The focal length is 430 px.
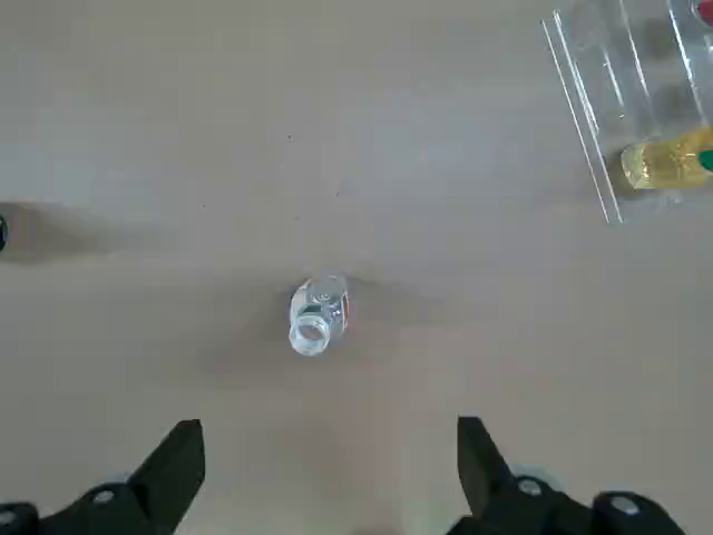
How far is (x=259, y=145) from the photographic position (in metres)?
0.598

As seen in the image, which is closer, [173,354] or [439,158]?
[439,158]

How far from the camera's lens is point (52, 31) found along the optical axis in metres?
0.583

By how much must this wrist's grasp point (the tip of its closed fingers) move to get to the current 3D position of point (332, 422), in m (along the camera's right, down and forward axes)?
(-0.030, 0.180, 0.501)

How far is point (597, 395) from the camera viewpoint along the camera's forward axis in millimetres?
635

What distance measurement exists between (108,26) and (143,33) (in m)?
0.048

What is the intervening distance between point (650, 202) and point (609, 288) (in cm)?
12.9

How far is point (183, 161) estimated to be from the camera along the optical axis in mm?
604

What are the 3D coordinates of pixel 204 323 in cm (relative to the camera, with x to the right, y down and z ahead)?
(-22.8, 8.1, 63.9)

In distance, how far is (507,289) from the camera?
61.6 cm

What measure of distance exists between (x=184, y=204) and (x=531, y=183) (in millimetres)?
488

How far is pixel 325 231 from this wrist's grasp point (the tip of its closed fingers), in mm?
471

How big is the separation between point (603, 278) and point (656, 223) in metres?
0.102

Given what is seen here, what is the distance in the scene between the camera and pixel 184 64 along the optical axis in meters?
0.585

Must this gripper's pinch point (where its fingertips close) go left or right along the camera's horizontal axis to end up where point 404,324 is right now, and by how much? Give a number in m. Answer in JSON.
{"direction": "right", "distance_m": 0.077}

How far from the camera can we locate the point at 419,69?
0.576 meters

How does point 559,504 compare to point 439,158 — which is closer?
point 559,504

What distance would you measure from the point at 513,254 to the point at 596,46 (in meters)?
0.293

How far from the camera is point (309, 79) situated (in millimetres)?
582

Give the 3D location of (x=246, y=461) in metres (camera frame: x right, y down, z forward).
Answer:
(-0.174, 0.301, 0.671)

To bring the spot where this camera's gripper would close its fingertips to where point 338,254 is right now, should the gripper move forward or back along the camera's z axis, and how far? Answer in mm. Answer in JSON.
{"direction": "forward", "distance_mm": 461}

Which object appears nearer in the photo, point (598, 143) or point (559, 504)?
point (559, 504)

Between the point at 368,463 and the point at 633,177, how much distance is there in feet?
1.814

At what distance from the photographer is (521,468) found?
65.8cm

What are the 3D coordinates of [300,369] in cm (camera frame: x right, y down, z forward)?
(-8.6, 15.0, 64.5)

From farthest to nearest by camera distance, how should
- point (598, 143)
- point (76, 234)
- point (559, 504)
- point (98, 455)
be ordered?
point (98, 455)
point (76, 234)
point (598, 143)
point (559, 504)

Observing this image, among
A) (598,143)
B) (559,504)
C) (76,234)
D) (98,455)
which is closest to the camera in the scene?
(559,504)
